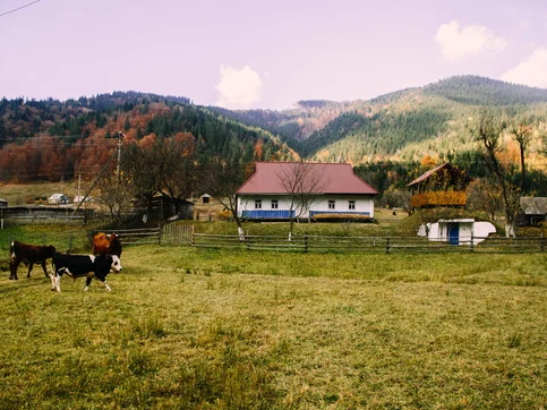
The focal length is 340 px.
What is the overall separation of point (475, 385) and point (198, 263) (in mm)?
15101

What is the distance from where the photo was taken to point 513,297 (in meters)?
10.5

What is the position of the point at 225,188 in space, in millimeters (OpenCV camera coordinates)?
(-4906, -1686, 35665)

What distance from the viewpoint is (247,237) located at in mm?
23516

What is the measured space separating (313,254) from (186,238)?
9.78 m

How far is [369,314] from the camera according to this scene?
8471 millimetres

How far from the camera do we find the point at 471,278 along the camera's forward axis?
14114mm

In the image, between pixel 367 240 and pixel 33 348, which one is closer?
pixel 33 348

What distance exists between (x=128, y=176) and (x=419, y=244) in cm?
3137

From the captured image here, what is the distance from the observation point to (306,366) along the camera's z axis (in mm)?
5516

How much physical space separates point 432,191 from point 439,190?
2.69ft

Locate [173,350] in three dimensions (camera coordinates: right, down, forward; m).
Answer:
(-1.75, 2.58, 6.09)

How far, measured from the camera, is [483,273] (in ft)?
50.7

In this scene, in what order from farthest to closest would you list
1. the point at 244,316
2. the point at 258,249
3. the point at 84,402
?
the point at 258,249, the point at 244,316, the point at 84,402

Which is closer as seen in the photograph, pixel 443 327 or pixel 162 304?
pixel 443 327

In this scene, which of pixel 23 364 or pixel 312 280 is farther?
pixel 312 280

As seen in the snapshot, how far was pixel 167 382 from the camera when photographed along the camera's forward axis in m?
4.88

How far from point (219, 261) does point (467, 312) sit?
13257 millimetres

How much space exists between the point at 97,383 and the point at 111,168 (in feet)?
191

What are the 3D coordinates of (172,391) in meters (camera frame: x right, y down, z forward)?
(-1.37, 2.54, 4.69)

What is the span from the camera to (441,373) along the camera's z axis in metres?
5.21

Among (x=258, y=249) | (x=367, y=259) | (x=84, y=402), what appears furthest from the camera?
(x=258, y=249)

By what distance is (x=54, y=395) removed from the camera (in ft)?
14.9
